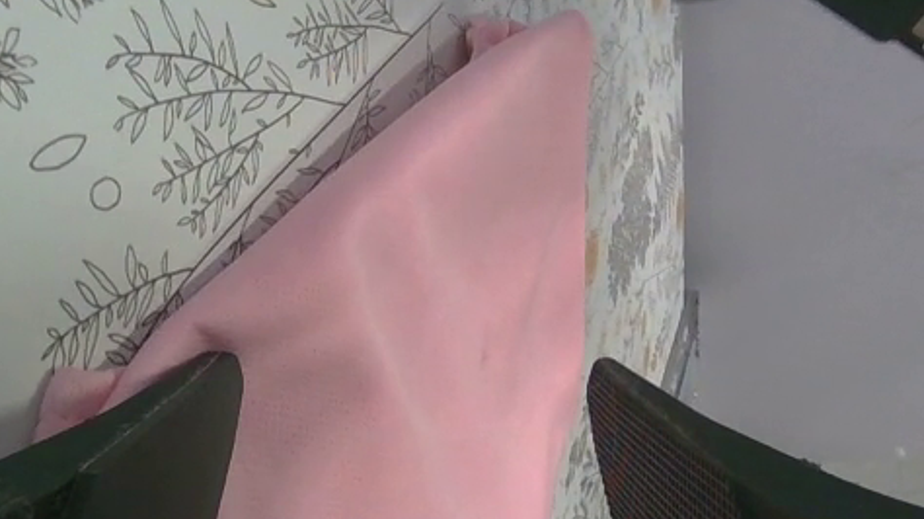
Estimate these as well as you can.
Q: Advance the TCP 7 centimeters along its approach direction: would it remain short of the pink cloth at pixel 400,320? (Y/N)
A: N
